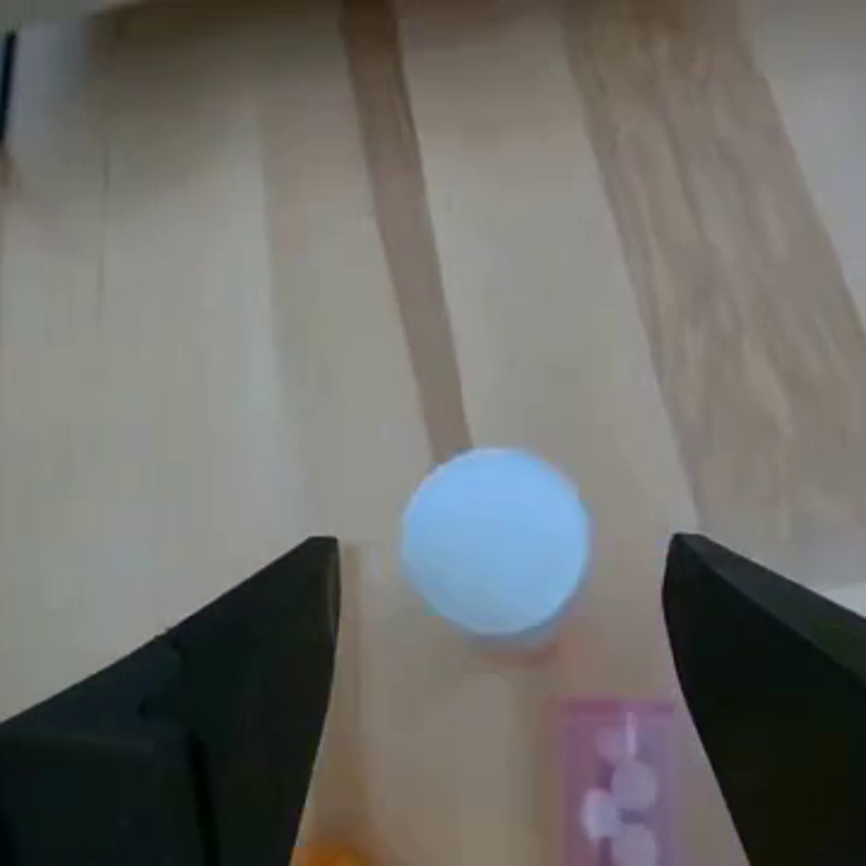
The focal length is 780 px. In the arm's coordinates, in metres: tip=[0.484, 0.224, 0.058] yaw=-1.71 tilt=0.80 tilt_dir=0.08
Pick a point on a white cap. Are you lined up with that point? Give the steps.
White cap: pixel (494, 542)
Spot straight below the gripper: (509, 571)
Error right in the image ≈ -0.001 m
Error up in the image ≈ 0.002 m
Image right, in the arm's axes = (cos(yaw), sin(yaw)) = (cos(-1.71), sin(-1.71)) = (-0.139, -0.990)
Image up, in the arm's axes = (-sin(yaw), cos(yaw)) = (0.990, -0.139)
Move = error right · image right + error up · image up = -0.001 · (-0.139, -0.990) + 0.002 · (0.990, -0.139) = (0.002, 0.001) m
Target = tip + move = (0.484, 0.224) + (0.002, 0.001) = (0.486, 0.225) m
Distance to move = √(0.002² + 0.001²) = 0.002 m
Lined up (within 0.02 m)? 0.002 < 0.02, so yes
